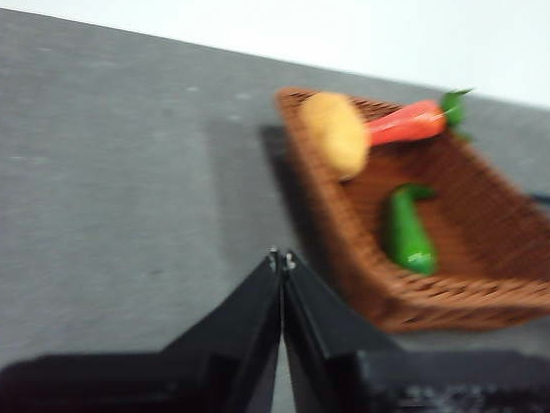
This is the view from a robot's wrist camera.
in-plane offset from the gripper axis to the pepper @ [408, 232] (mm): right 93; down 85
